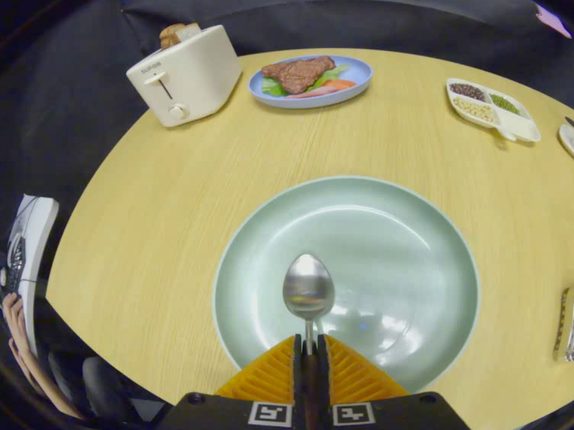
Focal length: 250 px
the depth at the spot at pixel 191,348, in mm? about 183 millimetres
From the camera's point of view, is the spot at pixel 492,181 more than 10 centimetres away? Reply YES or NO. YES
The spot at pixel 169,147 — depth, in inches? about 14.0 inches
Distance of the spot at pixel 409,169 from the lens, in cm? about 23.6 centimetres
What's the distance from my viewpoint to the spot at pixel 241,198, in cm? about 25.8 centimetres
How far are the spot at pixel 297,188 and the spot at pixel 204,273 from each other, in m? about 0.126 metres
